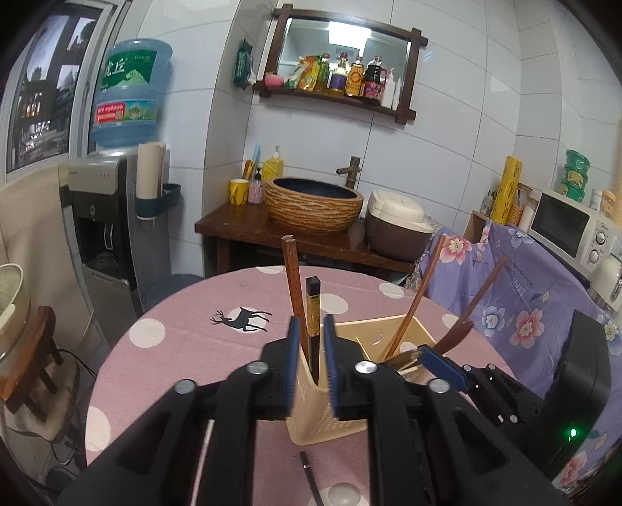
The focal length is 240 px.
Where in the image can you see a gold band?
[313,307]

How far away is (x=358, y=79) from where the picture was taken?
81.2 cm

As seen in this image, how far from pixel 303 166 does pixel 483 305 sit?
104.5 centimetres

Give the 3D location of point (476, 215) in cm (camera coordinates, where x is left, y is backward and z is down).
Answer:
(-92.3, -109.0, -25.7)

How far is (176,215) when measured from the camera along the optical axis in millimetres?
820

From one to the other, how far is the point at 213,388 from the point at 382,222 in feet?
2.353

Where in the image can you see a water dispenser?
(104, 233)

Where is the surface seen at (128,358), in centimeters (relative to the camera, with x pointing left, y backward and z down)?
(28.6, -26.6, 15.1)

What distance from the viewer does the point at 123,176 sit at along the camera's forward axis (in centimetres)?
49.9

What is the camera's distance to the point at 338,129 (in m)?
1.004

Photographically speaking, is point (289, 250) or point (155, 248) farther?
point (155, 248)

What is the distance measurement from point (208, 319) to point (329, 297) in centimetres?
26.1

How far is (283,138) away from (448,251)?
880mm

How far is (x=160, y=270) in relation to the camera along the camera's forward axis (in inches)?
33.40

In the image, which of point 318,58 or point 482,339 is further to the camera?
point 318,58

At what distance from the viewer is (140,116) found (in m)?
0.498

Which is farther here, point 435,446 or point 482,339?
point 482,339

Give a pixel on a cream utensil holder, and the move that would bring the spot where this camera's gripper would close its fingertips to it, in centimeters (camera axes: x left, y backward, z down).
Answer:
(322, 420), offset (-1.0, -6.3, 11.8)

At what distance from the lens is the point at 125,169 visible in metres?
0.498

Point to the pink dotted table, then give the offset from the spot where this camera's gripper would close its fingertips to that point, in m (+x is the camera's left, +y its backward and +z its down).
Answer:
(175,350), offset (0.216, -0.183, 0.106)

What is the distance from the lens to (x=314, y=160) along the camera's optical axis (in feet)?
3.539
